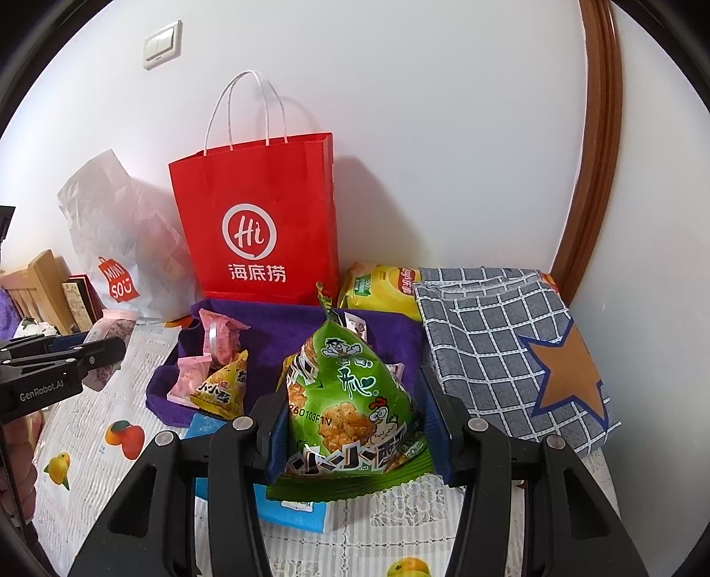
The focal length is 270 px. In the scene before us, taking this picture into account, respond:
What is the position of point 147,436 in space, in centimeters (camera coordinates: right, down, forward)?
(-27.7, 17.5, 24.4)

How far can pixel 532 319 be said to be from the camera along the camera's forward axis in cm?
36.8

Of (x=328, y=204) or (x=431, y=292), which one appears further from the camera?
(x=431, y=292)

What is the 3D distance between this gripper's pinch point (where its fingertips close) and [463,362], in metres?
0.228

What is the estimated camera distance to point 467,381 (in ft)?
0.956

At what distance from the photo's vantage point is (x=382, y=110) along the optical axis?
33.7 centimetres

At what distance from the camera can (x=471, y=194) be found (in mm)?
415

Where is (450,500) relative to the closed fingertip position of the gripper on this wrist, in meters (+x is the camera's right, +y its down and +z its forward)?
(0.091, 0.168, 0.087)

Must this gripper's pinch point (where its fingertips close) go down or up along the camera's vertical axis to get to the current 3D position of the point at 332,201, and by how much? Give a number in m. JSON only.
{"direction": "up", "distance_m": 0.171}

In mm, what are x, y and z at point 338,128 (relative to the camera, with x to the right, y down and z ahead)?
(-33, -265, 357)

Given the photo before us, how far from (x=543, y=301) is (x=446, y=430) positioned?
1.314 feet

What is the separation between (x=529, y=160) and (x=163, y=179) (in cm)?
66.4

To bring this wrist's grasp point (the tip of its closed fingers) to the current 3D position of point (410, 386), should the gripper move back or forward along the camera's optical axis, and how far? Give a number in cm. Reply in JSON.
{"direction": "forward", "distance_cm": 16.9}

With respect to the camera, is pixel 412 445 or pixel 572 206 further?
pixel 572 206

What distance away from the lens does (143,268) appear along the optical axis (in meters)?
0.330

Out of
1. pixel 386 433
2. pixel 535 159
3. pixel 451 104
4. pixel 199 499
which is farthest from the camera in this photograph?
pixel 535 159

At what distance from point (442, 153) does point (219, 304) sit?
437mm

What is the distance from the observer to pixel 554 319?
354 millimetres

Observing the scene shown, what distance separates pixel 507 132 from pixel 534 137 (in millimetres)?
56

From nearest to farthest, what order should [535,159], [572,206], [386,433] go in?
[386,433] < [535,159] < [572,206]

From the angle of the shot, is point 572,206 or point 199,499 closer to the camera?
point 199,499

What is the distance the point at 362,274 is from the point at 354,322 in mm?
101

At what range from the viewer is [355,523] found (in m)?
0.202

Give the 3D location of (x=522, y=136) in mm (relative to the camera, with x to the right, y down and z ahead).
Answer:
(273, -280, 340)

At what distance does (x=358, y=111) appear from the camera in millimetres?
340

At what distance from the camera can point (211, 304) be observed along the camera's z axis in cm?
41.1

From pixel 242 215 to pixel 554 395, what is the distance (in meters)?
0.481
